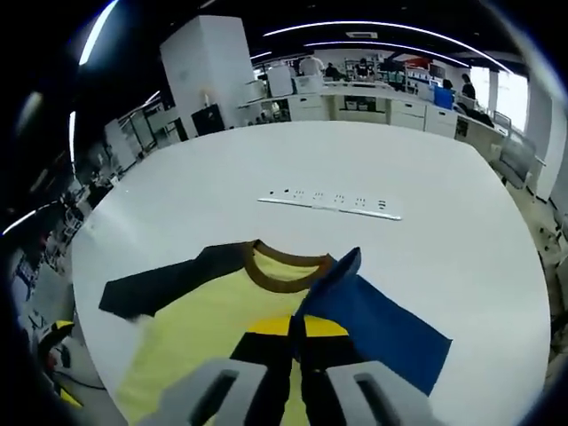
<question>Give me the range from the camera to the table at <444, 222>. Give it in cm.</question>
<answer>28 centimetres</answer>
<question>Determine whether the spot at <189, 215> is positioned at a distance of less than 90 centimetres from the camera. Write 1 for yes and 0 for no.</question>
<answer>1</answer>
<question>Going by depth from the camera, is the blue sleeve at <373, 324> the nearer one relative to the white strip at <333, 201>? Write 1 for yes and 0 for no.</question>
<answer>1</answer>
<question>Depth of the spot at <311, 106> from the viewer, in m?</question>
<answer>1.76 metres</answer>
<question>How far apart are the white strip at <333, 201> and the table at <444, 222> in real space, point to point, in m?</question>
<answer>0.23 metres</answer>
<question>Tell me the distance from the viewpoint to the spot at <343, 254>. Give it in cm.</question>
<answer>28 centimetres</answer>
